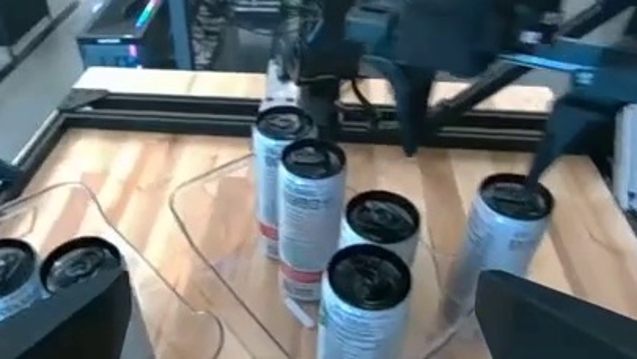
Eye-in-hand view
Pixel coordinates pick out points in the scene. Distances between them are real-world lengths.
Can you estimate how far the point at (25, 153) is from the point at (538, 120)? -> 69.9 centimetres
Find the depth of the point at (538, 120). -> 74.5 centimetres
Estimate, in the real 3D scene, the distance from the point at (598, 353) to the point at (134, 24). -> 191.3 centimetres
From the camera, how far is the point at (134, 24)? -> 176.6 centimetres
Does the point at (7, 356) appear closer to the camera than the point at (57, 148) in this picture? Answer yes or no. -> yes
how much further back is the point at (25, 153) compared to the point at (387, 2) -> 30.8 centimetres
